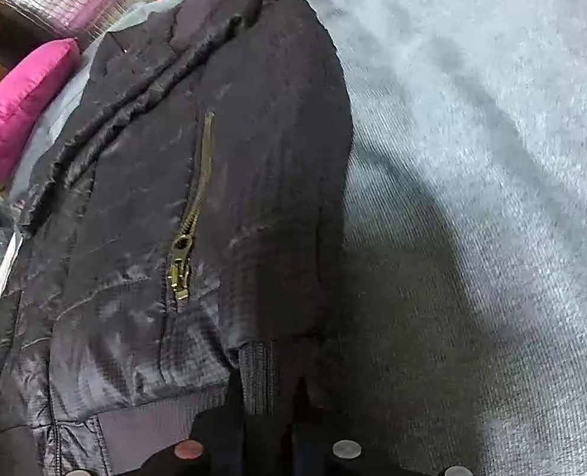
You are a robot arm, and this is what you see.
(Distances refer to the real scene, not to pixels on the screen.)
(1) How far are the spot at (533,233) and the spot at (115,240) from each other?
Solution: They're about 9.4 inches apart.
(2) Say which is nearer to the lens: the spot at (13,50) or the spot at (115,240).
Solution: The spot at (115,240) is in front.
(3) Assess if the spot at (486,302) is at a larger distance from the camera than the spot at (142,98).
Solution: no
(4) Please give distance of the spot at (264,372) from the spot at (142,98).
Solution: Straight line: 11.9 inches.
